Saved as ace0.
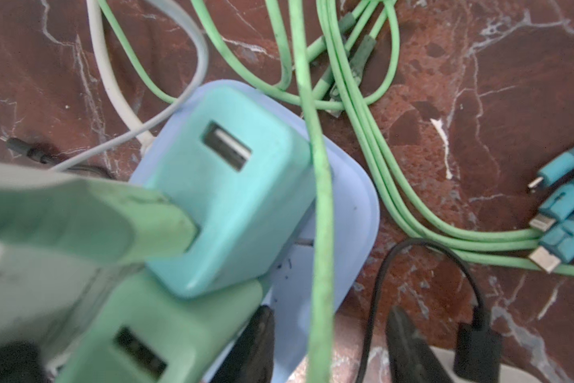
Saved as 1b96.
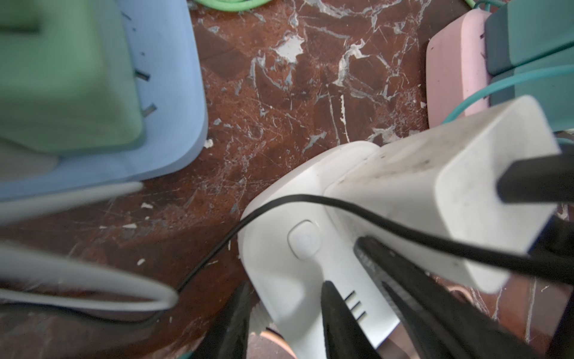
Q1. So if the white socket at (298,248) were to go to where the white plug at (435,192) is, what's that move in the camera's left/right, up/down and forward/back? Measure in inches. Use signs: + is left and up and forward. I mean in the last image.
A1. -1.1, 1.1, -1.9

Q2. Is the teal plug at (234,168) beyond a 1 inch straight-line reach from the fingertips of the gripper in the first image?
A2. yes

